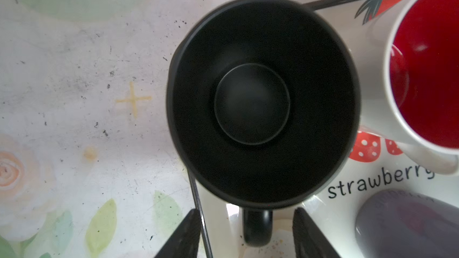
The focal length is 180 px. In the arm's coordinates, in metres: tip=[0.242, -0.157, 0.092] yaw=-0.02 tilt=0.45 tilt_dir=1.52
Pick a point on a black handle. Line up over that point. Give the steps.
Black handle: at (257, 227)
Spot straight below the gripper: (246, 220)
Offset right in the image ≈ 0.006 m
Offset up in the image ≈ -0.003 m
Image right, in the arm's axes = (cos(yaw), sin(yaw)) = (cos(-0.02), sin(-0.02)) = (1.000, -0.020)
Image up, in the arm's axes = (-sin(yaw), cos(yaw)) = (0.020, 1.000)
Move = offset right × image right + offset up × image up = 0.006 × (1.000, -0.020) + (-0.003) × (0.020, 1.000) = (0.006, -0.003) m
New position = tip + move = (0.242, -0.157) + (0.006, -0.003) = (0.248, -0.160) m
Distance to move = √(0.006² + (-0.003)²) = 0.007 m
Lined up before moving (within 0.02 m)? 0.007 < 0.02, so yes
